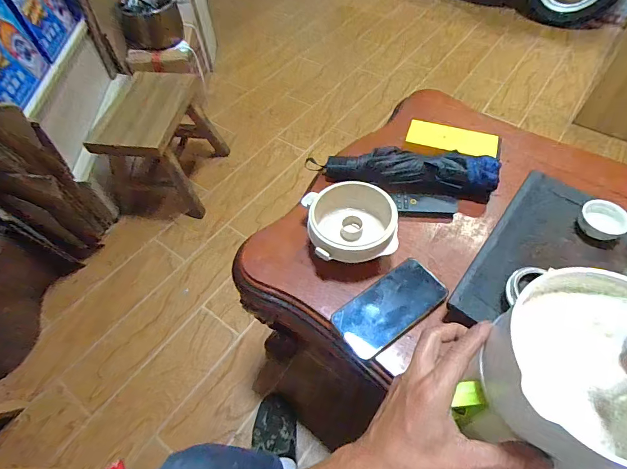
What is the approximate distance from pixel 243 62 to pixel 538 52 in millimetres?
1368

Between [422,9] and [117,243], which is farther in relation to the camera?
[422,9]

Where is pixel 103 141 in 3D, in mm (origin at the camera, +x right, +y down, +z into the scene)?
(-564, -251, 966)

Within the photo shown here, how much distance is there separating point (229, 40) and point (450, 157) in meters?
1.701

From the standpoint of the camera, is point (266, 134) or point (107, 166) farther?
point (266, 134)

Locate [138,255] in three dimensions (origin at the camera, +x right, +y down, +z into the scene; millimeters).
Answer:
(-546, 66, 1123)

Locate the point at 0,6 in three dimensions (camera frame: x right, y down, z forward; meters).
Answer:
(-0.694, -0.506, 0.797)

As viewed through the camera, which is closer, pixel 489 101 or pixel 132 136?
pixel 132 136

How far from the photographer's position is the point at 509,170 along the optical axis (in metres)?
0.672

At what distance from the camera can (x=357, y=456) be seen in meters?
0.295

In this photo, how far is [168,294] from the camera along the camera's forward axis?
1.054 metres

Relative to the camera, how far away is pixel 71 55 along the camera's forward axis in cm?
106.0

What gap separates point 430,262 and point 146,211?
1079 mm

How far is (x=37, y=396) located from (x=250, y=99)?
4.063ft

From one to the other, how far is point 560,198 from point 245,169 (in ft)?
3.276

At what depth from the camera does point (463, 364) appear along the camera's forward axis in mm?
300

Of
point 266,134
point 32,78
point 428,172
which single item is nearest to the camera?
point 428,172

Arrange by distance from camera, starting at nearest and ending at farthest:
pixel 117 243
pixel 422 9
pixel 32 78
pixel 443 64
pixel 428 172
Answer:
pixel 428 172 → pixel 32 78 → pixel 117 243 → pixel 443 64 → pixel 422 9

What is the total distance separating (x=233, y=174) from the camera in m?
1.288

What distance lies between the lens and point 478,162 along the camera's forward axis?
57.1cm

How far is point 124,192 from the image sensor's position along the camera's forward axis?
117.6 centimetres

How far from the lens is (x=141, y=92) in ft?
3.427

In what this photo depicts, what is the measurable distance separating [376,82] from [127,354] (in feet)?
4.656
